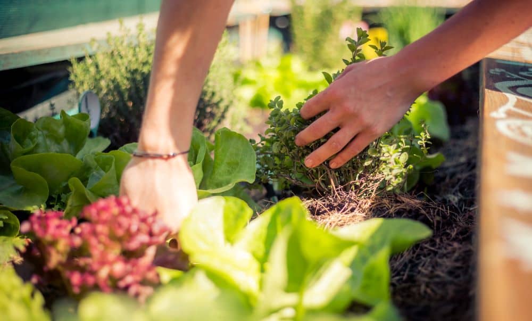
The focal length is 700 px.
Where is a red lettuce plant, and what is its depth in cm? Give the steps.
Position in the image: (100, 247)
Edge pixels: (22, 231), (154, 254)
Span in pixels = sqrt((154 - 22)^2 + (254 - 231)^2) = 134 px
Actual span: about 13.2 cm
Depth = focal length * actual span / span in pixels = 700 * 13.2 / 134 = 69.0 cm
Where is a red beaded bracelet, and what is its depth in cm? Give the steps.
Position in the image: (157, 155)
Edge pixels: (132, 154), (188, 152)
Span in pixels = sqrt((188 - 132)^2 + (154 - 152)^2) = 56 px
Actual span: about 6.2 cm
Depth = focal length * actual span / span in pixels = 700 * 6.2 / 56 = 77.5 cm
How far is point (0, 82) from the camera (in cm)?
109.3
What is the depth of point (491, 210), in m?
0.639
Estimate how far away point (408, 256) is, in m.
0.761
